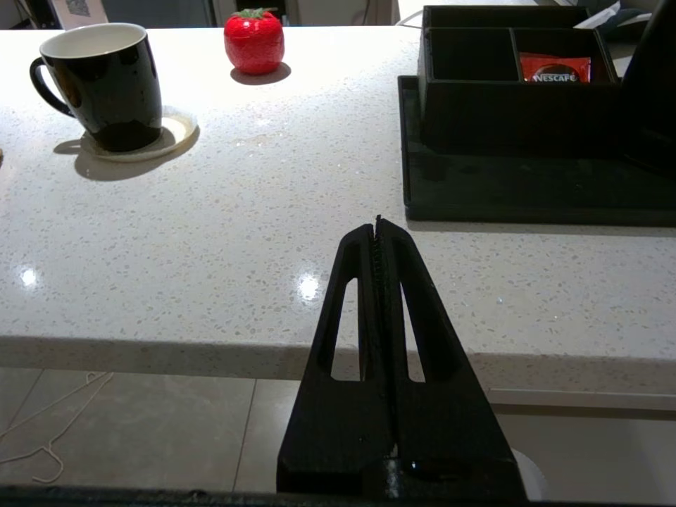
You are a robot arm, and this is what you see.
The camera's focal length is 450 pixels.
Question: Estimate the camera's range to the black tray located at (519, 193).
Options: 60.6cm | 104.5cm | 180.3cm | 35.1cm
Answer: 35.1cm

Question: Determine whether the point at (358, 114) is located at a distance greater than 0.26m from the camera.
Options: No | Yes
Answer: Yes

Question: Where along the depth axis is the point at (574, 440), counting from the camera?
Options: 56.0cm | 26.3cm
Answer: 56.0cm

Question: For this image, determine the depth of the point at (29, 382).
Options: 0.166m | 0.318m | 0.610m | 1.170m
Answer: 1.170m

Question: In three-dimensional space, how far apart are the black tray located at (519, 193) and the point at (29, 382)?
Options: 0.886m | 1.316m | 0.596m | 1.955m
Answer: 1.316m

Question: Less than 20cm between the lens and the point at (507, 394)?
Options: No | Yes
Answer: No

